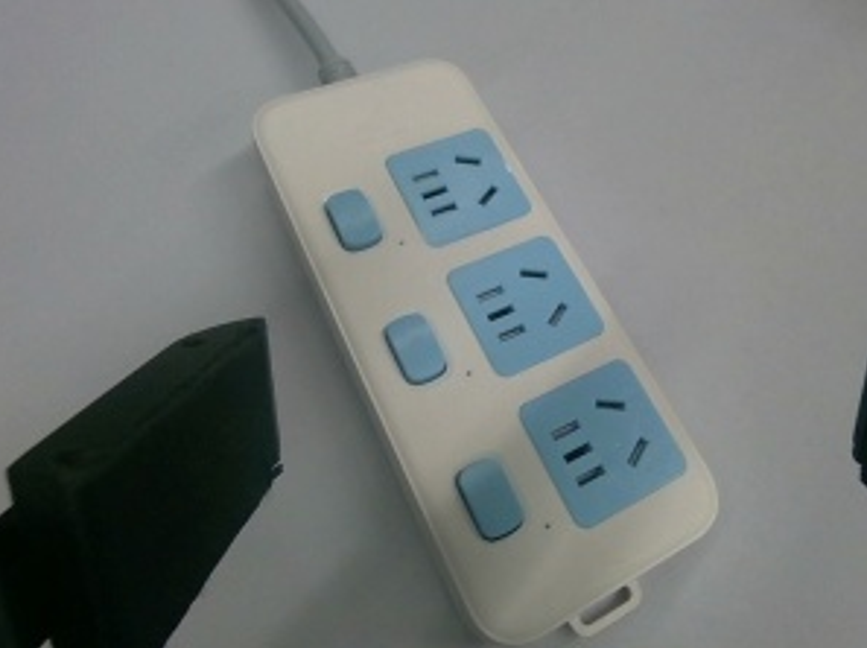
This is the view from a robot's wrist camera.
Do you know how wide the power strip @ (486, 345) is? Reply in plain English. The width of the power strip @ (486, 345) is 7.1 cm.
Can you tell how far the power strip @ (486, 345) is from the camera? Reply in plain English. The camera sees the power strip @ (486, 345) at a depth of 17.1 cm.
